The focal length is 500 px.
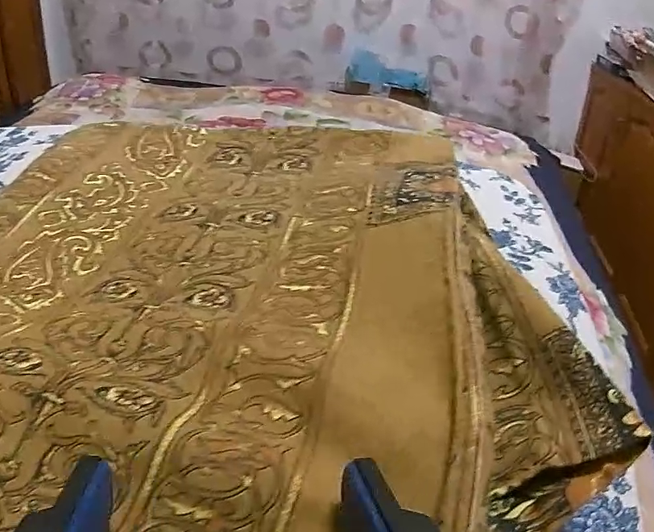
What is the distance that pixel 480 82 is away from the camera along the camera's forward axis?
1.845 meters

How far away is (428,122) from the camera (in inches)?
53.93

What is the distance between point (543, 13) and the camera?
5.364ft

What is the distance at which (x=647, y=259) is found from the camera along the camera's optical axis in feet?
4.180

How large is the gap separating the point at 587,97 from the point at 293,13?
3.958 feet

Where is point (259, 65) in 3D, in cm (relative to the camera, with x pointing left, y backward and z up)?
(24.7, -198.1, 84.1)

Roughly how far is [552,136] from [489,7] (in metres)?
0.568

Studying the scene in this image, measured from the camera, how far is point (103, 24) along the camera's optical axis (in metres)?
1.907

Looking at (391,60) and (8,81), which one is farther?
(391,60)

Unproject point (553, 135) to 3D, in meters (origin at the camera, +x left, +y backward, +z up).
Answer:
(-0.949, -1.896, 0.560)

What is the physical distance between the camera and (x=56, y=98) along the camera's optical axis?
127.0 cm

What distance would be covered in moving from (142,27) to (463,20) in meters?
1.311

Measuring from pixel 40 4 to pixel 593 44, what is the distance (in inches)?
89.58

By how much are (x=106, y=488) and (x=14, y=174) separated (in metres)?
0.400

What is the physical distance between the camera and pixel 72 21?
189.5cm

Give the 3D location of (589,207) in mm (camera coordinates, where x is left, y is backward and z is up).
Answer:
(-1008, -1732, 252)

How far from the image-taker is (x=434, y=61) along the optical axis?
6.082 ft

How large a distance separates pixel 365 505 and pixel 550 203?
1.186 meters

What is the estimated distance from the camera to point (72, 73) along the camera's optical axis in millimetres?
2055
